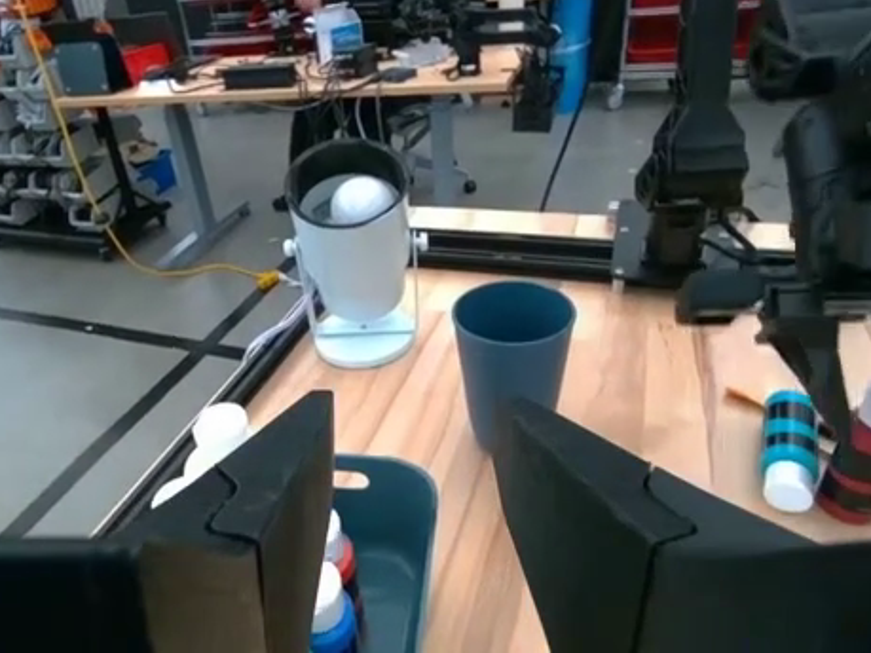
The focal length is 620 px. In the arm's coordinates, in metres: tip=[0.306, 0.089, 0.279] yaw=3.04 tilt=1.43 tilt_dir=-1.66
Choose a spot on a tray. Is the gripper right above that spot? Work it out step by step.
Tray: pixel (389, 509)
Where the gripper would land: below the image
Gap right in the image: about -0.015 m
Gap up in the image: about 0.202 m
Image right, in the arm's axes = (cos(yaw), sin(yaw)) = (cos(3.04), sin(3.04)) = (-0.995, 0.101)
Image up, in the arm's axes = (-sin(yaw), cos(yaw)) = (-0.101, -0.995)
Move = gap right * image right + gap up * image up = -0.015 * (-0.995, 0.101) + 0.202 * (-0.101, -0.995) = (-0.005, -0.203) m
Goal = tip + move = (0.306, 0.089) + (-0.005, -0.203) = (0.301, -0.114) m
Distance to move = sqrt((-0.005)^2 + (-0.203)^2) = 0.203 m
Lined up (within 0.02 m)? 0.203 >= 0.02, so no
